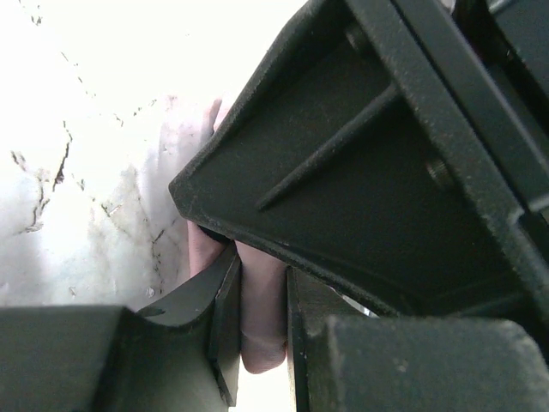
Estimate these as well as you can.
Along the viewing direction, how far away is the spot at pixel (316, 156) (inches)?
About 2.9 in.
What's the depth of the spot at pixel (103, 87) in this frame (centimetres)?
About 9.3 cm.
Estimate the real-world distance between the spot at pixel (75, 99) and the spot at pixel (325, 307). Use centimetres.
About 8.3 cm.
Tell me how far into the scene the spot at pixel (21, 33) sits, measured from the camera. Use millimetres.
About 76 mm.
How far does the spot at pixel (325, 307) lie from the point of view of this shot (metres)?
About 0.079 m.
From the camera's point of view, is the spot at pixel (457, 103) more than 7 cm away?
No.
